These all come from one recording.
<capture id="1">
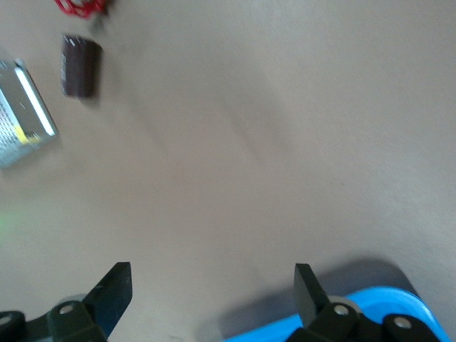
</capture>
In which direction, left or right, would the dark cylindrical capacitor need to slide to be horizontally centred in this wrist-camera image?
right

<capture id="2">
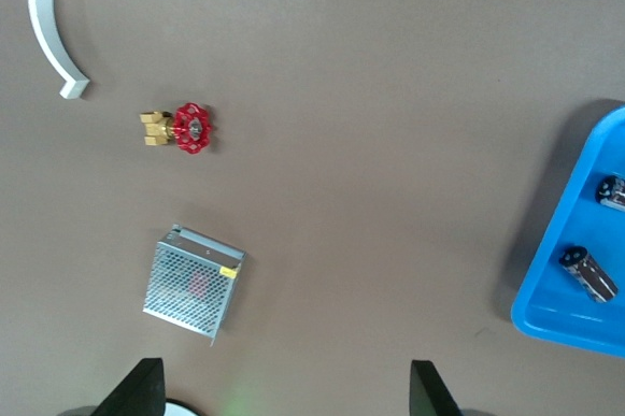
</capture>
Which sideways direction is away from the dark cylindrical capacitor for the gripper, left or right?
left

